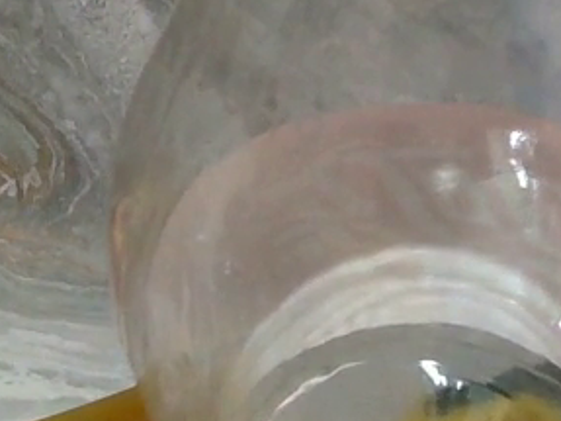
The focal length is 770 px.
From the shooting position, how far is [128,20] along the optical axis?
0.404m

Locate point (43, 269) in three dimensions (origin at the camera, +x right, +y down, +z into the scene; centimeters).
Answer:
(-9.8, 2.4, 35.0)

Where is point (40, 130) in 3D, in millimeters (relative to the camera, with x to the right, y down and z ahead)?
(-104, -36, 359)

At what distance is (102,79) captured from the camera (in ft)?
1.272

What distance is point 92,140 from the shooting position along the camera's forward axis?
0.378m

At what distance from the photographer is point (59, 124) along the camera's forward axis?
36.7 cm

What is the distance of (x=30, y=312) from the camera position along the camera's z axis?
34.3 cm

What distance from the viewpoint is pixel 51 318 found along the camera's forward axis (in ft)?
1.149

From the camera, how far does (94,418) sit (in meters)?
0.085

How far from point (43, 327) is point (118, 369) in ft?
0.135

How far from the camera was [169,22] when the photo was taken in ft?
1.401

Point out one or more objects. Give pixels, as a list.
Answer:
- bottle (450, 116)
